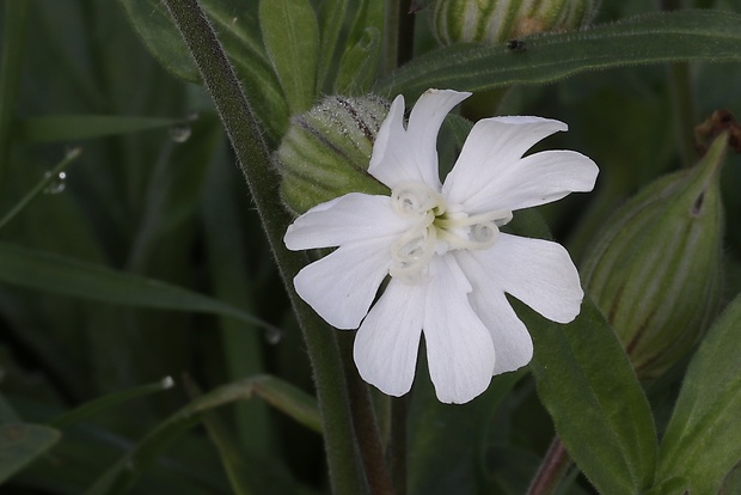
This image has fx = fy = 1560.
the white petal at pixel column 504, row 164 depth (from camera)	13.2cm
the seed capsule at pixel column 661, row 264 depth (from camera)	16.0cm
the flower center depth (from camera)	13.3cm
